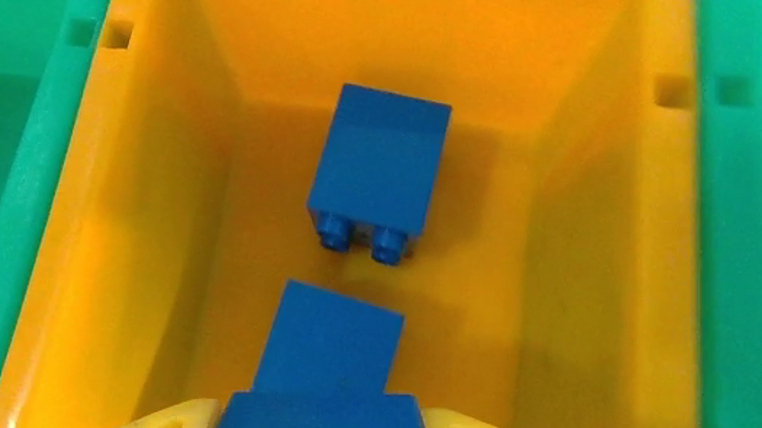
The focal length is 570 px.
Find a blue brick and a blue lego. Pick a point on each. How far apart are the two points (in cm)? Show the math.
Blue brick: at (333, 343), depth: about 14.4 cm
Blue lego: at (381, 158), depth: about 15.6 cm
Offset across the image: about 4.9 cm
Depth offset = 15.6 - 14.4 = 1.2 cm
Distance = sqrt(offset across the image^2 + depth offset^2) = sqrt(4.9^2 + 1.2^2) = 5.0 cm
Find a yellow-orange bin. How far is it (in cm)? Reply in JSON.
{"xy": [545, 289], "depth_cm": 15.1}
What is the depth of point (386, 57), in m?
0.157
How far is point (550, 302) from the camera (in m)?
0.145
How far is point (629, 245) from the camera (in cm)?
10.4
